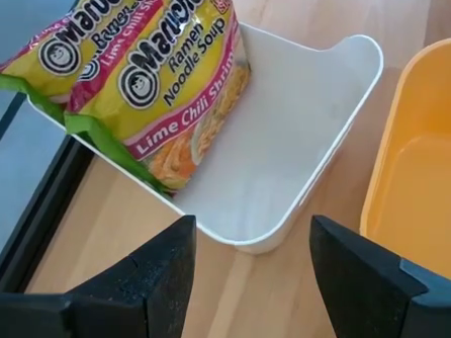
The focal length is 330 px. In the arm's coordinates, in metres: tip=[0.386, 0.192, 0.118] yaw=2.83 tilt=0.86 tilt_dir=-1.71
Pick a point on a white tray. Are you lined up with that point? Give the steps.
White tray: at (299, 137)
Going straight down, the gripper lands at: (275, 285)
Error right in the image: about 0.028 m
Error up in the image: about 0.103 m
Image right, in the arm's axes = (cos(yaw), sin(yaw)) = (cos(2.83), sin(2.83)) = (-0.952, 0.307)
Image up, in the arm's axes = (-sin(yaw), cos(yaw)) = (-0.307, -0.952)
Move = error right * image right + error up * image up = 0.028 * (-0.952, 0.307) + 0.103 * (-0.307, -0.952) = (-0.058, -0.089) m
Goal = tip + move = (0.386, 0.192) + (-0.058, -0.089) = (0.328, 0.103) m
Length of the move = sqrt((-0.058)^2 + (-0.089)^2) = 0.106 m
Lined up (within 0.02 m)? 0.106 >= 0.02, so no
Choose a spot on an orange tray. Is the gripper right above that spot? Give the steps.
Orange tray: at (441, 187)
Going straight down, the gripper lands at: (275, 285)
Error right in the image: about 0.112 m
Error up in the image: about 0.054 m
Image right, in the arm's axes = (cos(yaw), sin(yaw)) = (cos(2.83), sin(2.83)) = (-0.952, 0.307)
Image up, in the arm's axes = (-sin(yaw), cos(yaw)) = (-0.307, -0.952)
Move = error right * image right + error up * image up = 0.112 * (-0.952, 0.307) + 0.054 * (-0.307, -0.952) = (-0.123, -0.017) m
Goal = tip + move = (0.386, 0.192) + (-0.123, -0.017) = (0.263, 0.175) m
Length of the move = sqrt((-0.123)^2 + (-0.017)^2) = 0.124 m
Lined up (within 0.02 m)? 0.124 >= 0.02, so no
